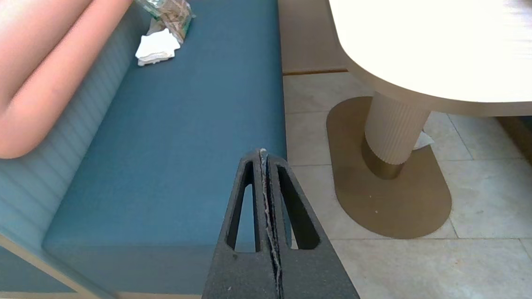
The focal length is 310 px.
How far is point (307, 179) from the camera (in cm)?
119.4
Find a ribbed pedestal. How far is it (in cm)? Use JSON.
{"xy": [394, 135], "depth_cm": 99.7}
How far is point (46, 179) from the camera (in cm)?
63.7
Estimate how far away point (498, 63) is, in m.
0.369
